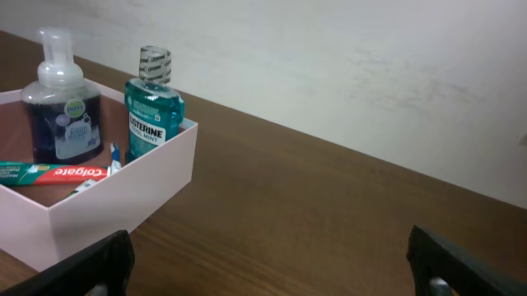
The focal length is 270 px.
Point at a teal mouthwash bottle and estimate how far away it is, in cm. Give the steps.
Location: (154, 102)
Edges: (126, 104), (183, 103)
Size in pixels = √((183 − 126)² + (104 − 103)²) = 57 px
Real size ≈ 6.7 cm
Depth = focal length × real size / size in pixels = 270 × 6.7 / 57 = 31.7 cm
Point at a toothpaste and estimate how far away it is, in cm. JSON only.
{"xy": [20, 173], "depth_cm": 29.7}
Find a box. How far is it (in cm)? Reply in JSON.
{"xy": [52, 224], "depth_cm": 18.9}
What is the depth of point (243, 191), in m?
0.39
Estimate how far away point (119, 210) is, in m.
0.26
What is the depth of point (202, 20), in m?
0.60
